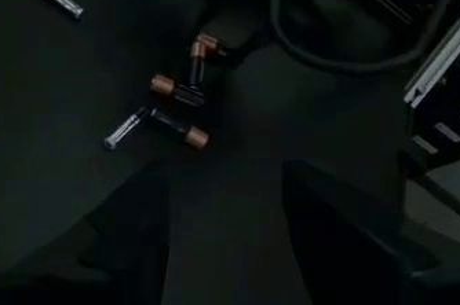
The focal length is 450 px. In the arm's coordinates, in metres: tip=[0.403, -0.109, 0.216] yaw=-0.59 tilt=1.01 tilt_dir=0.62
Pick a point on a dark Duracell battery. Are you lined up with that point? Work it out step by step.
Dark Duracell battery: pixel (196, 138)
Where the gripper would land if it went straight down: (31, 299)
Error right in the image ~ 0.101 m
Error up in the image ~ 0.124 m
Image right, in the arm's axes = (cos(yaw), sin(yaw)) = (cos(-0.59), sin(-0.59)) = (0.831, -0.556)
Image up, in the arm's axes = (-sin(yaw), cos(yaw)) = (0.556, 0.831)
Move = error right * image right + error up * image up = 0.101 * (0.831, -0.556) + 0.124 * (0.556, 0.831) = (0.153, 0.047) m
Goal = tip + move = (0.403, -0.109) + (0.153, 0.047) = (0.556, -0.062) m
Length of the move = sqrt(0.153**2 + 0.047**2) = 0.160 m
Lined up (within 0.02 m)? 0.160 >= 0.02, so no
